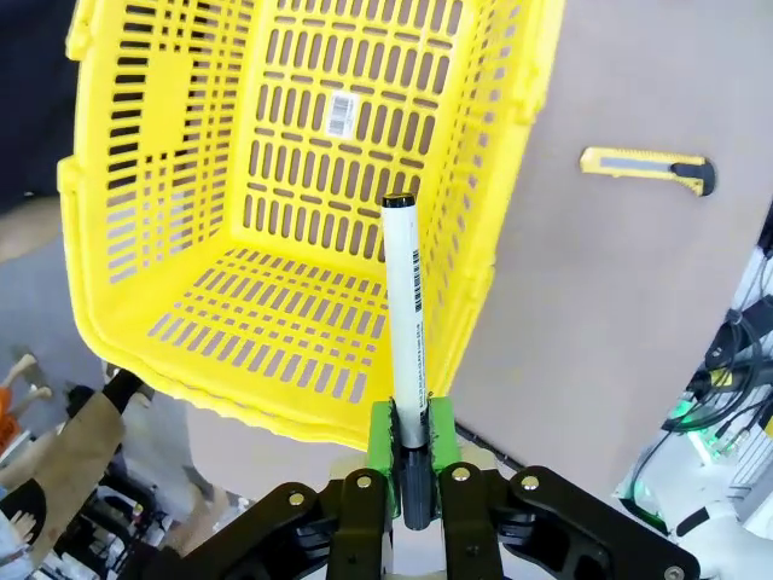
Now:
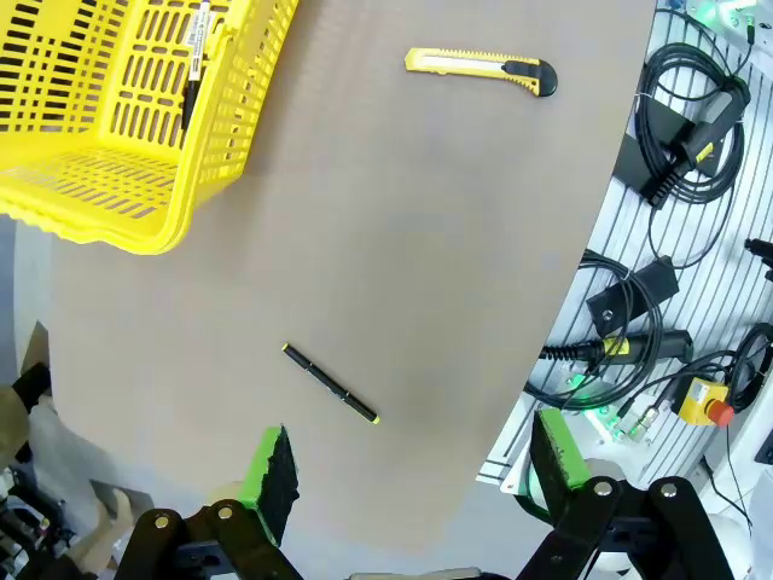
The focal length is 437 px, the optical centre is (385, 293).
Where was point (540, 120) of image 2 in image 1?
[700, 216]
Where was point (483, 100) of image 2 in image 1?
[651, 200]
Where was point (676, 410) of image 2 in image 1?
[763, 429]
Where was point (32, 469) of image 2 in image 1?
[121, 458]
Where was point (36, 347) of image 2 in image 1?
hidden
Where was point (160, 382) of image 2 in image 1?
[318, 450]
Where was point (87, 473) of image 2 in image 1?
[180, 459]
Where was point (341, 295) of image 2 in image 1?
[507, 380]
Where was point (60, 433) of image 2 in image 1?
[152, 425]
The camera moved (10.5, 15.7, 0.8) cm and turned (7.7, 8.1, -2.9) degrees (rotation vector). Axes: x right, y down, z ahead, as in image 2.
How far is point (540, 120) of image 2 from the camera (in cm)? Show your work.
Same point in image 1: (700, 216)
Lens distortion: too large to triangulate
Depth ~ 38.2 cm
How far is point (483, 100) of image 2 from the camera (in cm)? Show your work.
Same point in image 1: (651, 200)
Lens distortion: too large to triangulate
Depth ~ 37.9 cm
